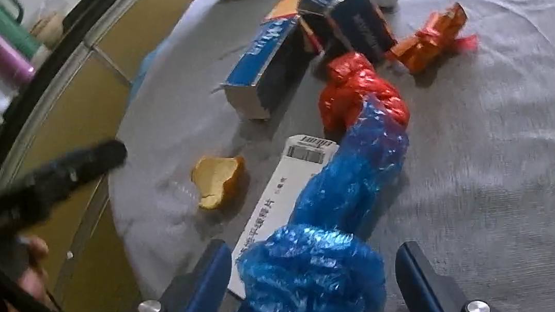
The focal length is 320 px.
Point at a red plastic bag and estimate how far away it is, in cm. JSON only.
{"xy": [357, 93], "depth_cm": 19.1}
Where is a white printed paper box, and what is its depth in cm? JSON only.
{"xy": [282, 188], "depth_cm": 22.4}
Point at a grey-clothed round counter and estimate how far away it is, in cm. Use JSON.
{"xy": [537, 117], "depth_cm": 17.1}
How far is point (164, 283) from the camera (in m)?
0.22
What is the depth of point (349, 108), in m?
0.20
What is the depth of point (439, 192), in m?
0.18
